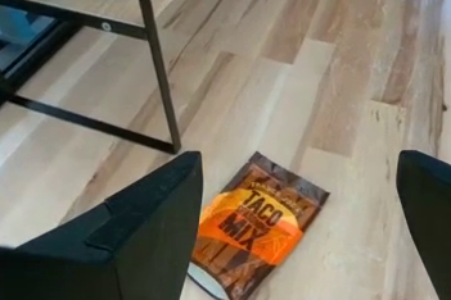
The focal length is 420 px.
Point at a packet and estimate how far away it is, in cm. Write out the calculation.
Pixel: (257, 218)
Edge pixels: (215, 198), (285, 257)
Size in pixels = √((285 − 215)² + (257 − 198)²) = 92 px
Actual size ≈ 7.4 cm
Distance from the camera = focal length × actual size / size in pixels = 420 × 7.4 / 92 = 33.8 cm
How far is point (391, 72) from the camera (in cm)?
48.1
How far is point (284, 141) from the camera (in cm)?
40.9
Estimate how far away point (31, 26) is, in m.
0.491
